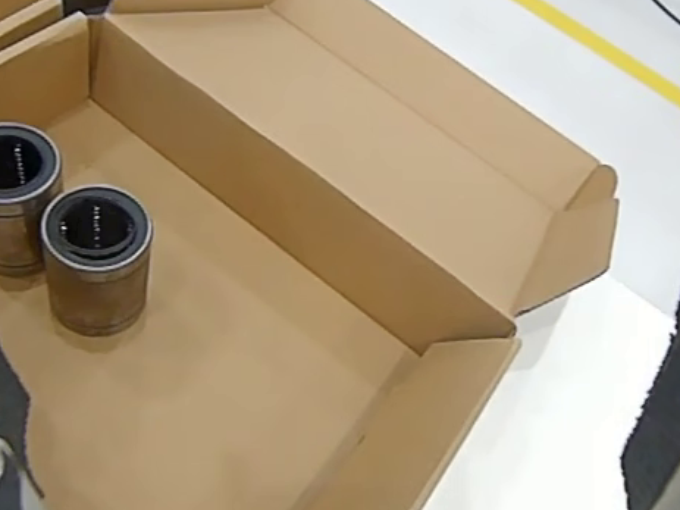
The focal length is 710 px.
Given a maximum jaw aperture of 9 cm, is the bearings at 91,256 narrow enough to be grasped between the jaws? (yes/no)
Answer:
Yes
Horizontal centring check: should the bearings at 91,256 move left or right, with the camera held still?
Answer:
Right
